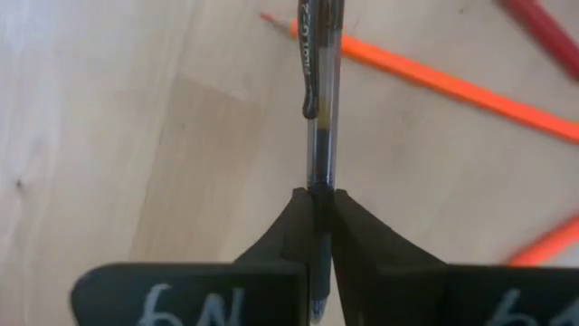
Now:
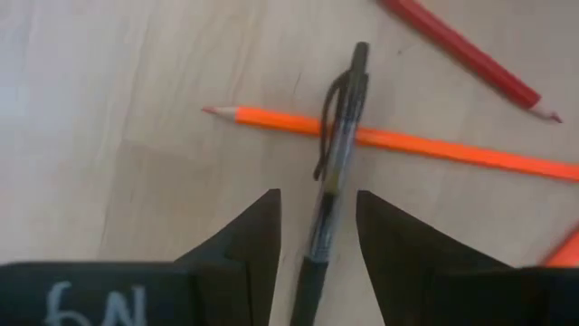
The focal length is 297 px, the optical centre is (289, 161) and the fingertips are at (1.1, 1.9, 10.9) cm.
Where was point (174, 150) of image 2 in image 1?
[225, 88]
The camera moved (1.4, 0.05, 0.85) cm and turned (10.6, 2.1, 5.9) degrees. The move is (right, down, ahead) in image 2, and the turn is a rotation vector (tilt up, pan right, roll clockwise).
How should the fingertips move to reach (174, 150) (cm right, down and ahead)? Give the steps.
Same point in image 1: (225, 88)
Lens distortion: small
With the camera's turn undone = (225, 88) rotated by (-10.6, -2.1, -5.9) degrees = (211, 151)
Disparity in x = 211 - 174 = 37 px
Pixels from centre = 211 - 289 = -78 px
Depth = (focal length * move right - pixels from centre * move ahead) / disparity = (297 * 1.4 - (-78) * 0.85) / 37 = (415.8 - (-66.3)) / 37 = 482.1 / 37 = 13.0 cm
Right of the camera = (x - centre x) * depth / focal length = (174 - 289) * 13.0 / 297 = -5.0 cm
Down from the camera = (y - centre y) * depth / focal length = (150 - 161) * 13.0 / 297 = -0.5 cm
Offset = (right, down, depth) - fingertips = (-5.0, -0.5, 13.0) - (1.1, 1.9, 10.9) = (-6.1, -2.4, 2.1) cm
If I closed now, would that point be between the fingertips? no
